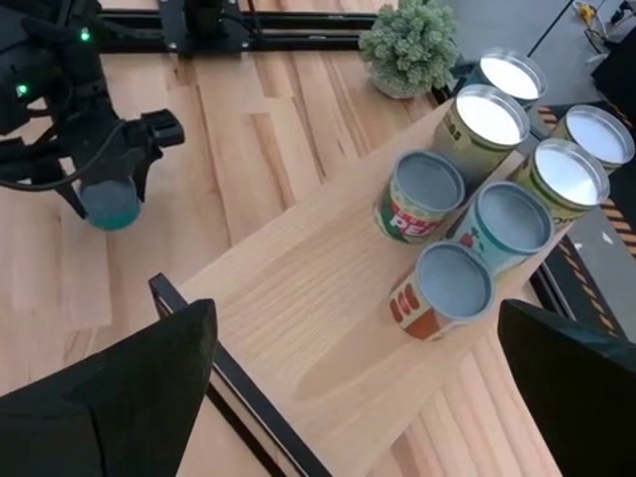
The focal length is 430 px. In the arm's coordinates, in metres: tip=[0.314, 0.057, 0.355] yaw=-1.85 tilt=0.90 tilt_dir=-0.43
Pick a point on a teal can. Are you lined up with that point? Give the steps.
Teal can: pixel (110, 206)
Spot straight below the gripper: (284, 419)
Offset right in the picture ≈ -0.184 m
Offset up in the picture ≈ 0.224 m
Picture right, in the arm's axes = (cos(yaw), sin(yaw)) = (cos(-1.85), sin(-1.85)) = (-0.276, -0.961)
Picture up, in the arm's axes = (-sin(yaw), cos(yaw)) = (0.961, -0.276)
Move = offset right × picture right + offset up × picture up = -0.184 × (-0.276, -0.961) + 0.224 × (0.961, -0.276) = (0.266, 0.115) m
Target = tip + move = (0.314, 0.057) + (0.266, 0.115) = (0.580, 0.172) m
Length of the move = √(0.266² + 0.115²) = 0.290 m
Lined up (within 0.02 m)? 0.290 ≥ 0.02, so no
